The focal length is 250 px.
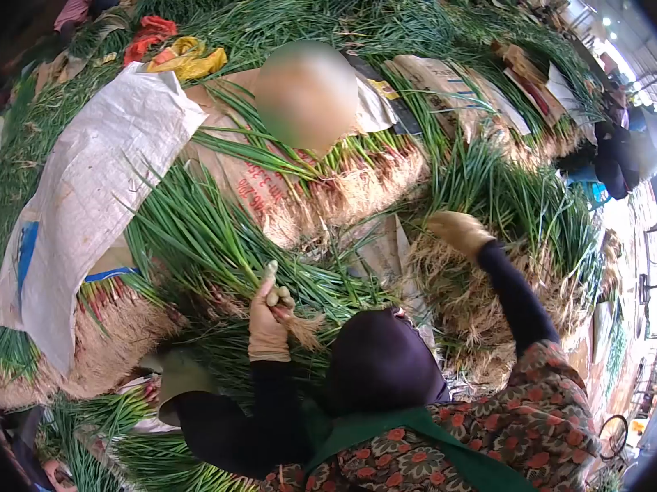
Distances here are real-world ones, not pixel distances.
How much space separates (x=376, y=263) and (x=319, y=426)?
0.519m

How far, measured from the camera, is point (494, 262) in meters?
0.354

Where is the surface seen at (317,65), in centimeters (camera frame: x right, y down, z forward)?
(-3.2, -50.0, 56.7)

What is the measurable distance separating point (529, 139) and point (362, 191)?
1107 mm

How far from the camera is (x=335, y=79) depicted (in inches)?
23.12

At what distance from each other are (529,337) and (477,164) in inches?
23.24

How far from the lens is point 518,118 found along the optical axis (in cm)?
88.9

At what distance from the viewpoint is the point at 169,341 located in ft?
1.684

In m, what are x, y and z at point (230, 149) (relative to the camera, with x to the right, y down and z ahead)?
(-0.248, -0.245, 0.574)

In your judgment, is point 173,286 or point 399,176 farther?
point 399,176

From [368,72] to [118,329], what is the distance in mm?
1092

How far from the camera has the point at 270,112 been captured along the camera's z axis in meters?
0.584

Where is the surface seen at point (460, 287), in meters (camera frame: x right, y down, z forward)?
(0.400, 0.125, 0.685)

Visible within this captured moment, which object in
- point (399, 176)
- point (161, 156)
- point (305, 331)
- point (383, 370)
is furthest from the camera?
point (399, 176)

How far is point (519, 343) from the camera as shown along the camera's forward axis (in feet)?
1.032

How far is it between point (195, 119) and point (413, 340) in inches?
23.70

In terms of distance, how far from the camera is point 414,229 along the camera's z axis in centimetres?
78.7

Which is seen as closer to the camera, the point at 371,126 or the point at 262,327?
the point at 262,327

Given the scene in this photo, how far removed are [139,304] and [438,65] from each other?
1259mm

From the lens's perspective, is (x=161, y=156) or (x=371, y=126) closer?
(x=161, y=156)

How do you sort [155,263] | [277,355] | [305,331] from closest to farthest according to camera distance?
[277,355]
[305,331]
[155,263]

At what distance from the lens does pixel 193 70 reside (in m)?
0.676

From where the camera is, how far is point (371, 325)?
28.1cm
